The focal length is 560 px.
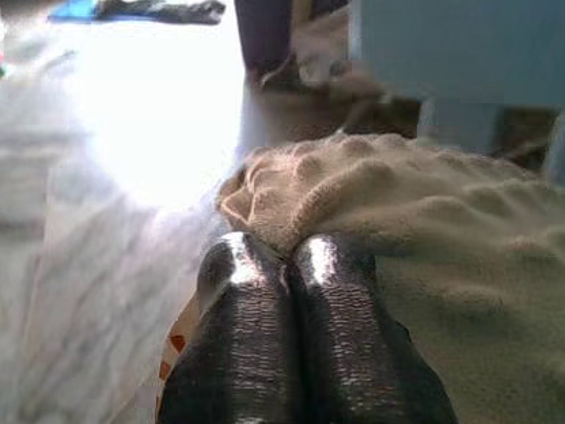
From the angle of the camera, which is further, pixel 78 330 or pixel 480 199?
pixel 78 330

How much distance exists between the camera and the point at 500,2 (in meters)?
0.33

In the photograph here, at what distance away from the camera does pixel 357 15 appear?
1.124ft

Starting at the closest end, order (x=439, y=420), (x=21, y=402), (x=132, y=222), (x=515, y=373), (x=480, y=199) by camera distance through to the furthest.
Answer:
(x=439, y=420) < (x=515, y=373) < (x=480, y=199) < (x=21, y=402) < (x=132, y=222)

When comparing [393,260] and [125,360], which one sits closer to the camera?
[393,260]

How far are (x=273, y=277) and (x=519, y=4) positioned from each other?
1.036ft

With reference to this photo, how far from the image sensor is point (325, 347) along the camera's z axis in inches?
2.52

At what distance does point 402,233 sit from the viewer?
0.11m

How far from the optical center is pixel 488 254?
0.378ft

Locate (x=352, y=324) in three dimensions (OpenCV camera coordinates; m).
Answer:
(0.008, 0.013, 0.066)

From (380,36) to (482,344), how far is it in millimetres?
275

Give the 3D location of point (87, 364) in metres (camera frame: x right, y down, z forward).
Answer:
(-0.276, 0.217, 0.764)

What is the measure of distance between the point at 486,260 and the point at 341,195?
3.2 cm

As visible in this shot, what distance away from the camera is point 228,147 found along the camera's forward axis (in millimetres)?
1330

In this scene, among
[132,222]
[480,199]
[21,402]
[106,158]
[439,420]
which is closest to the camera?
[439,420]

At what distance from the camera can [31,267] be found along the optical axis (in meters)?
0.92

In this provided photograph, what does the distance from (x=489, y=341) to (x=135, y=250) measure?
0.93m

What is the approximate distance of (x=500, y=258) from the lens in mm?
115

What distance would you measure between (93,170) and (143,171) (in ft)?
0.36

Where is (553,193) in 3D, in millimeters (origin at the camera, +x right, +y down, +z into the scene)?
(77, -5, 164)

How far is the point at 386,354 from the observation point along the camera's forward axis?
6.3 centimetres

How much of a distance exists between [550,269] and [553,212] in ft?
0.13
